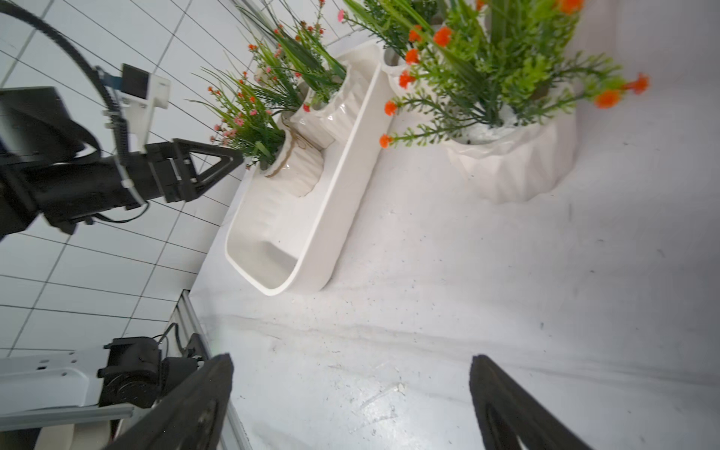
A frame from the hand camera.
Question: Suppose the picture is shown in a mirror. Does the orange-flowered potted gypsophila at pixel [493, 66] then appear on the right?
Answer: no

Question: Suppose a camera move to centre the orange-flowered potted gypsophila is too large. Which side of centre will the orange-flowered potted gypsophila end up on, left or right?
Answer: left

